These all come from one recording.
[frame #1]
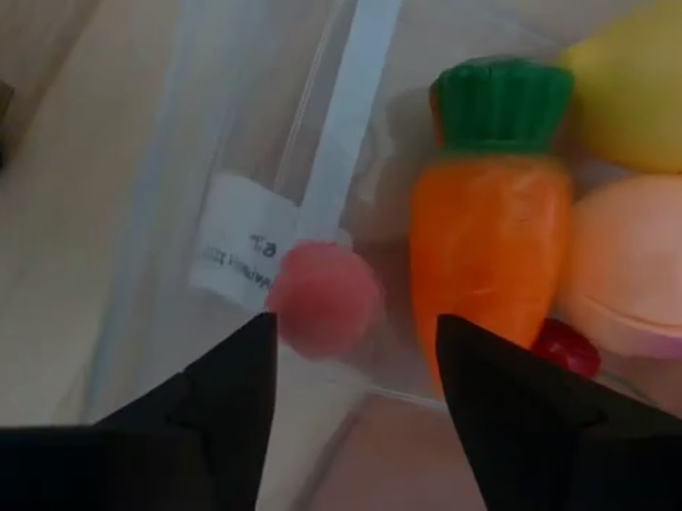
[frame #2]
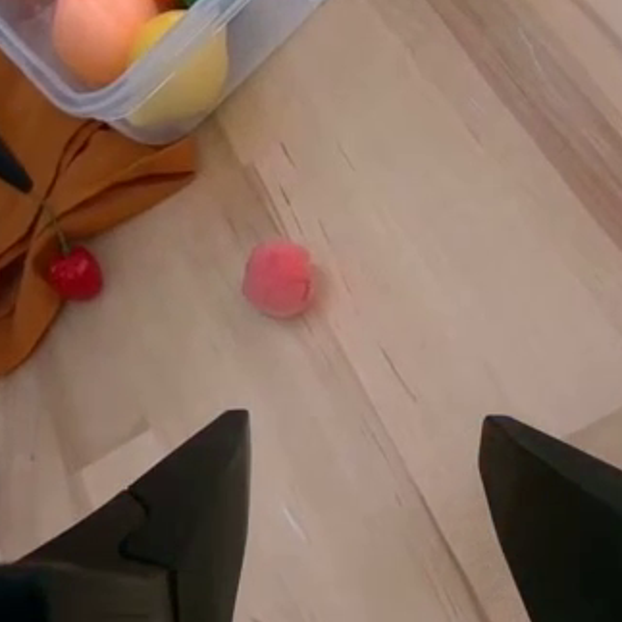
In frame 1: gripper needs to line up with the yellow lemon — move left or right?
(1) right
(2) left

1

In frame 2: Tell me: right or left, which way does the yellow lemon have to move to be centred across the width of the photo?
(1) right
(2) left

1

